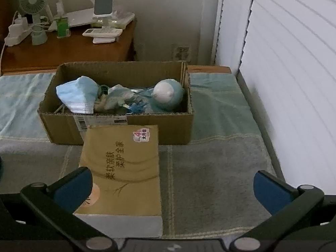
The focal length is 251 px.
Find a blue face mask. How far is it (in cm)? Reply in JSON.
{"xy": [78, 97], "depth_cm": 32.0}
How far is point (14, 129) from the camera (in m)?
0.38
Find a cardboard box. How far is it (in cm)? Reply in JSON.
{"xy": [118, 119], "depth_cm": 33.2}
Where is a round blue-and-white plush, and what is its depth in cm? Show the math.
Location: (167, 94)
Opposite edges: (161, 108), (175, 79)
Apparent size = √((175 − 161)² + (108 − 79)²) = 32 px
Real size ≈ 4.7 cm
Distance = focal length × real size / apparent size = 251 × 4.7 / 32 = 36.9 cm
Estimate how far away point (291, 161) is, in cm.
32.8
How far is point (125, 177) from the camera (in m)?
0.26
